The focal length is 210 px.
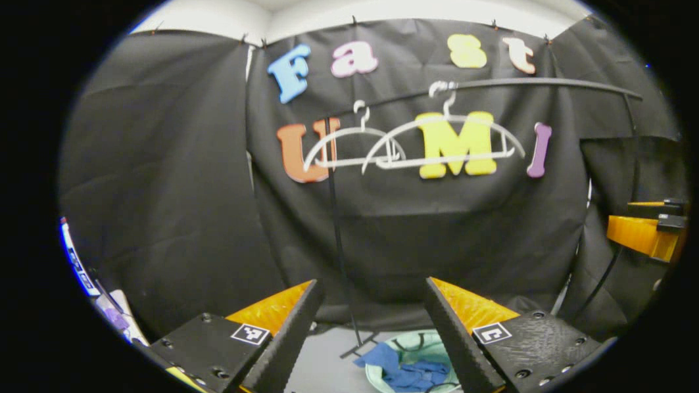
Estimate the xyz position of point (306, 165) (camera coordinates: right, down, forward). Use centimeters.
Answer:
(-19.3, -15.1, 90.2)

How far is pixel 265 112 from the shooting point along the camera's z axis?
89.3cm

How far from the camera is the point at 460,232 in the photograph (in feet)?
2.569

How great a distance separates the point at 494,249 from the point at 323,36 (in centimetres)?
144.3

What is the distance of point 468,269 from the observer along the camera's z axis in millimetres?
819

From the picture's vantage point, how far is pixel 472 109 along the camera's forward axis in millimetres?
679

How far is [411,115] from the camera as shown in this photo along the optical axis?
753 mm

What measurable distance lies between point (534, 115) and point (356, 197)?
0.909 meters

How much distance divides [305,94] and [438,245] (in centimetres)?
95.8

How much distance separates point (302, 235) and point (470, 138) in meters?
0.892

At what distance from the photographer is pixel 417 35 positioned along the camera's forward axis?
66.1cm

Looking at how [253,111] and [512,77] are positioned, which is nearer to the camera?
[512,77]

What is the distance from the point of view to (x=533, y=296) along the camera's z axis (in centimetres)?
75.5

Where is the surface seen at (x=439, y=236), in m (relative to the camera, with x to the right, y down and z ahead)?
(0.372, 0.192, 0.805)

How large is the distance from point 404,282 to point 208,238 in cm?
90.9

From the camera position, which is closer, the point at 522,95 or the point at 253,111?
the point at 522,95

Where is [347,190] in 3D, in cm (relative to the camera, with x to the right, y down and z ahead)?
(-0.9, -2.6, 87.4)

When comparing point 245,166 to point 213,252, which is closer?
point 213,252

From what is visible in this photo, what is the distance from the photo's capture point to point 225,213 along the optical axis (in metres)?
0.810

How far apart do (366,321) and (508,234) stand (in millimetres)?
936

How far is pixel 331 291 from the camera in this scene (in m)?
1.035
